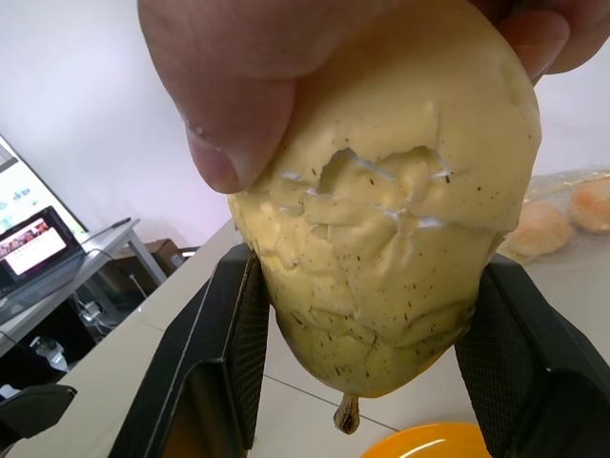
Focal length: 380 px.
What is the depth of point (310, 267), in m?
0.07
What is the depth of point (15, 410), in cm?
22.2
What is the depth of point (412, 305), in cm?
6.6
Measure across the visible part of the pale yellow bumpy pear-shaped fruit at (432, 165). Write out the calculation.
Real size ≈ 6.5 cm
Edge pixels: (271, 305), (530, 81)
Size in pixels = √((530 - 271)² + (305 - 81)²) = 342 px
